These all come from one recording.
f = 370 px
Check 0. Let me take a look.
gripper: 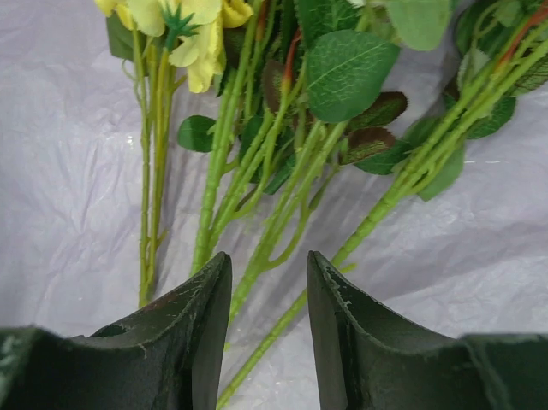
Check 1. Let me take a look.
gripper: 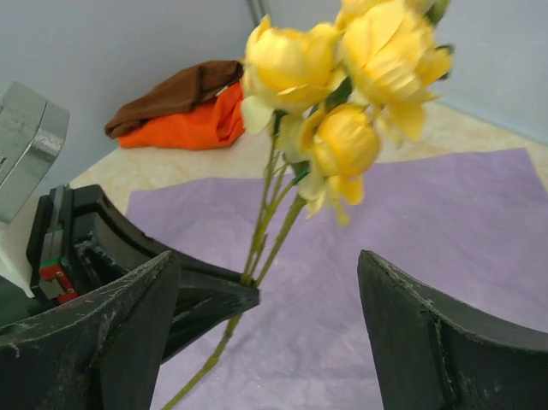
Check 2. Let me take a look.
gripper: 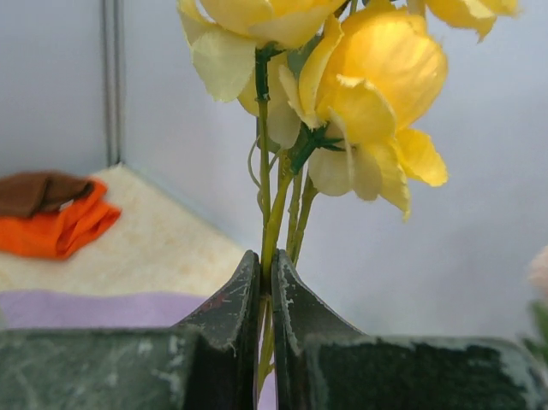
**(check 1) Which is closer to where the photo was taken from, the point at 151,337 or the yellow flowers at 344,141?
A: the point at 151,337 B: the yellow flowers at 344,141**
A

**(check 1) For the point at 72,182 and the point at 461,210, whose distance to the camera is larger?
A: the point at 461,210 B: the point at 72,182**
B

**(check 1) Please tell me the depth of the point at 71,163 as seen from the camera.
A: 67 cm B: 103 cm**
A

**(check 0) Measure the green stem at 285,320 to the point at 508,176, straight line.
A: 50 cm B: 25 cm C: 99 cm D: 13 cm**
D

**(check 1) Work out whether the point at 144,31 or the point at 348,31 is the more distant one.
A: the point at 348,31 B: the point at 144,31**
B

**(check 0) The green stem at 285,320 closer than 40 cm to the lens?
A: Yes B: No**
A

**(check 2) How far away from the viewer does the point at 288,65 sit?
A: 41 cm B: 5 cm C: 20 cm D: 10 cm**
D

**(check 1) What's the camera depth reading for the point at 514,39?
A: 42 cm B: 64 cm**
A

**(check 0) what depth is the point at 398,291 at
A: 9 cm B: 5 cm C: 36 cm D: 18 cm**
D

